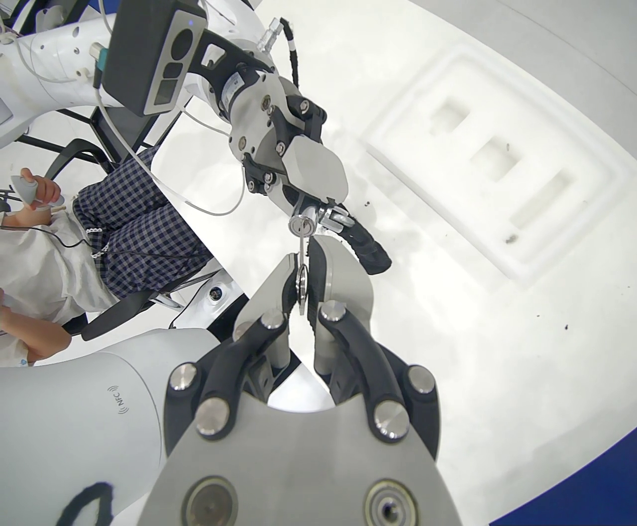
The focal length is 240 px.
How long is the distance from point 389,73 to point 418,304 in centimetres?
39.4

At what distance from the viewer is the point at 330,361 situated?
88mm

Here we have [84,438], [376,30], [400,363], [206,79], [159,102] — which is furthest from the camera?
[376,30]

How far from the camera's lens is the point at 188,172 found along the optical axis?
1.744 feet

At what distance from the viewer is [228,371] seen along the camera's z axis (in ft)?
0.219

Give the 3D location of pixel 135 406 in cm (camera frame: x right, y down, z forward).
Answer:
(-22.4, 19.8, 28.9)

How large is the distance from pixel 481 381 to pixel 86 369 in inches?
22.29

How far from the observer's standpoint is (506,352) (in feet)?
1.119

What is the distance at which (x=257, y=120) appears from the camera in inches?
7.48

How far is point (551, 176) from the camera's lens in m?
0.299

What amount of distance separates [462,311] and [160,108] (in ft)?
1.443

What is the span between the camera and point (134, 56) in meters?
0.121

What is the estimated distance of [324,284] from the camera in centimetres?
9.9

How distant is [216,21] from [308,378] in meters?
0.772

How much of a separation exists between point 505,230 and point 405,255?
143 mm

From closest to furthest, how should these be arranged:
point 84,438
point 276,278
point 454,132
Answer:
point 276,278 → point 84,438 → point 454,132

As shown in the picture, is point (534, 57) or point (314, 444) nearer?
point (314, 444)

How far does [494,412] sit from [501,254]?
0.250 metres

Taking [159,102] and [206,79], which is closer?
[159,102]

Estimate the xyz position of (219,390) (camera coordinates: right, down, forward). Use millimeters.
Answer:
(-24, 37, 62)

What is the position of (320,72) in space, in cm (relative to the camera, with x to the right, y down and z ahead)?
(2.0, -33.6, 43.3)

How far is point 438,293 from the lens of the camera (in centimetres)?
37.4

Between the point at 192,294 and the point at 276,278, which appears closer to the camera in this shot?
the point at 276,278
